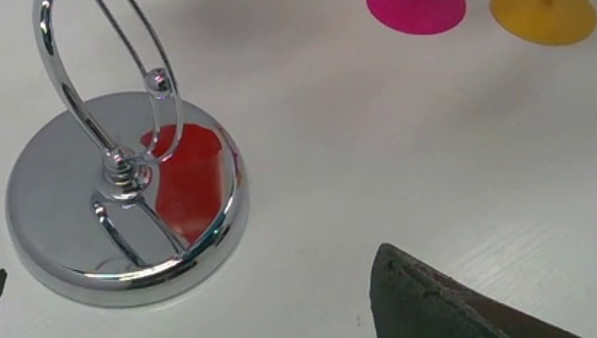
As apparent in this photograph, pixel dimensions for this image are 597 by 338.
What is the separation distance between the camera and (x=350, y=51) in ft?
1.537

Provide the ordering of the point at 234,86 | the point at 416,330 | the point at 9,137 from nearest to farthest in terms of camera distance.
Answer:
the point at 416,330, the point at 9,137, the point at 234,86

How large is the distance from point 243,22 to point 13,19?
179mm

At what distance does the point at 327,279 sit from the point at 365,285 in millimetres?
21

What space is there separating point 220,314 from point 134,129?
130 millimetres

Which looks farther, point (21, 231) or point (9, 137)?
point (9, 137)

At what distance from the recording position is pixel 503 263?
0.376 m

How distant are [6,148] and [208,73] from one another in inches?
5.85

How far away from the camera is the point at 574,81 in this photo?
1.530 feet

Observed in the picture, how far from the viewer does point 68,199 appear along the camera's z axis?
0.356 metres

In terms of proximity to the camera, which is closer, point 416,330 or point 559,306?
point 416,330

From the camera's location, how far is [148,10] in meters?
0.480

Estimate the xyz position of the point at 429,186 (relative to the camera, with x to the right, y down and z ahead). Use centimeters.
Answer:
(7.8, 1.1, 40.3)

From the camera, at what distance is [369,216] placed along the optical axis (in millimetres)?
387

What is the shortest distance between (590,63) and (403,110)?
145 millimetres

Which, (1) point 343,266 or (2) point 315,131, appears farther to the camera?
(2) point 315,131

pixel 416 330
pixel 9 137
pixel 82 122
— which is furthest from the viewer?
pixel 9 137

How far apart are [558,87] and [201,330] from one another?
29.8cm

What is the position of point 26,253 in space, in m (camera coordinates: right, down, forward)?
(-0.155, 0.048, 0.340)

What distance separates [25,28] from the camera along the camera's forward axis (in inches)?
18.12

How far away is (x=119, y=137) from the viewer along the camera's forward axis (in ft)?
1.263

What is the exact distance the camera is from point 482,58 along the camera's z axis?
47.3cm

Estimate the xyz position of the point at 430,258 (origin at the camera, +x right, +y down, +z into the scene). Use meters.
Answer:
(0.073, 0.051, 0.373)
